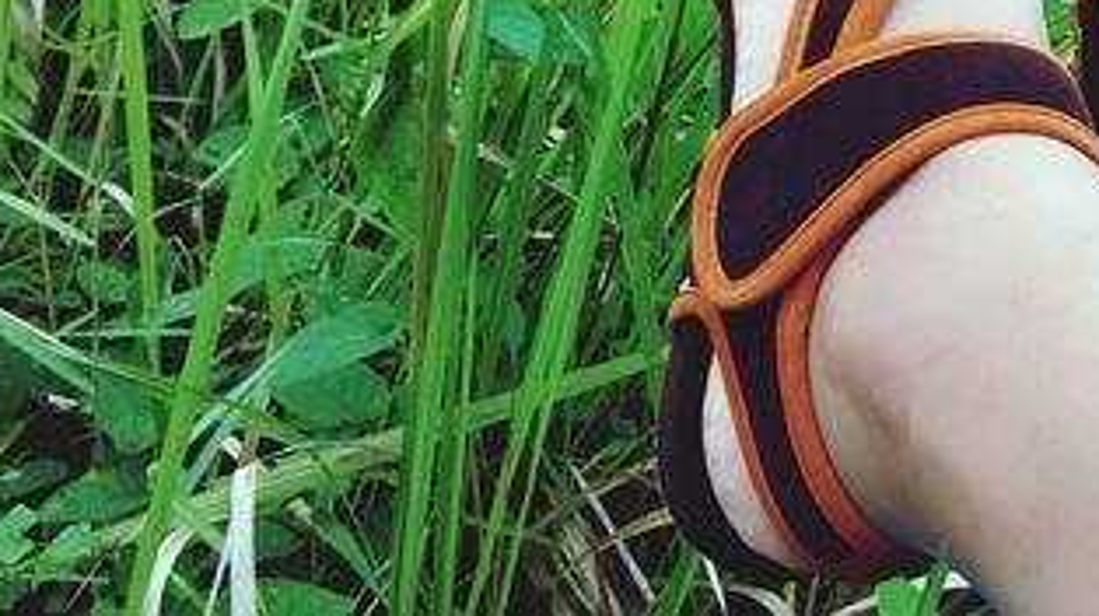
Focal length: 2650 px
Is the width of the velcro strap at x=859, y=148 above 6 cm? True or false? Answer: false
